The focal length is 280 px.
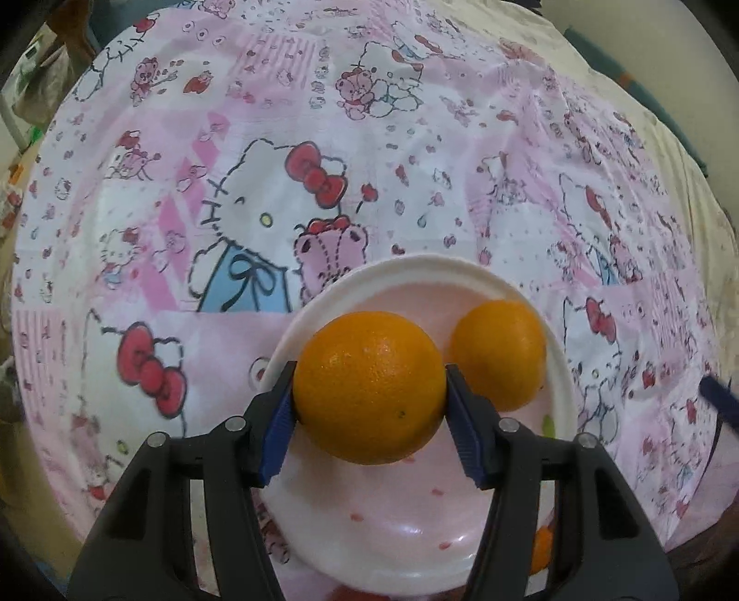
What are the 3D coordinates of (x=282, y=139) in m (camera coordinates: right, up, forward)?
(-0.067, 0.118, 0.184)

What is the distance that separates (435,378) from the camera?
0.318 ft

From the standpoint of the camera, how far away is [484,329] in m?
0.136

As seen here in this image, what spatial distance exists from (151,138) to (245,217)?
11.7 centimetres

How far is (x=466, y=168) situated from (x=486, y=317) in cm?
13.4

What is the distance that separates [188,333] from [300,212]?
96 mm

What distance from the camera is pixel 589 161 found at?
10.60 inches

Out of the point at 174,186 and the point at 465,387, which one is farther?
the point at 174,186

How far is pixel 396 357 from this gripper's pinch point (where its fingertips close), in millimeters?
42

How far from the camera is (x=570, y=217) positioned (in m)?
0.234

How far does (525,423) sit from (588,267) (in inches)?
6.34

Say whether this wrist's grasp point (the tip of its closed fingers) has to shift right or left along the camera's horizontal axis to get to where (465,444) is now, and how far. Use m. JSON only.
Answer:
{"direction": "right", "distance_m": 0.029}

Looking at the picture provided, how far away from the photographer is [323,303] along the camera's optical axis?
0.441 ft

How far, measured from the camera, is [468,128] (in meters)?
0.234

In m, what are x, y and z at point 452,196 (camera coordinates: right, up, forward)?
(0.060, 0.074, 0.195)

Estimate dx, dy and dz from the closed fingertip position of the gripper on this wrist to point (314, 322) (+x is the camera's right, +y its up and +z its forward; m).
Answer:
(-0.026, 0.023, 0.002)

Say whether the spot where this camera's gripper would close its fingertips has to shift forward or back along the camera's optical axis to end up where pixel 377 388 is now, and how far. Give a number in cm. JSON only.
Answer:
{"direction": "back", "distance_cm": 4.4}

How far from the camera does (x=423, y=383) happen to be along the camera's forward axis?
9.3 centimetres

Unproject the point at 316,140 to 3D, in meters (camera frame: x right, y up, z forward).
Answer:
(-0.042, 0.118, 0.190)

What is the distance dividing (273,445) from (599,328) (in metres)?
0.258

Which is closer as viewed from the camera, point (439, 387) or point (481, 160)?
point (439, 387)

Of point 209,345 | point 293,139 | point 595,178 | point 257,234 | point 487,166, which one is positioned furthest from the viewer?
point 595,178

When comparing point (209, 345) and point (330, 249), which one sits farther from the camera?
point (330, 249)

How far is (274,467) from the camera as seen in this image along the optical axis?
69 millimetres

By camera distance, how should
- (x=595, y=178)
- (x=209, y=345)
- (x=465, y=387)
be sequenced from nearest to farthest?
1. (x=465, y=387)
2. (x=209, y=345)
3. (x=595, y=178)

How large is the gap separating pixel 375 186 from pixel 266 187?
0.073m

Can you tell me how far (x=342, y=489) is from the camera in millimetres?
123
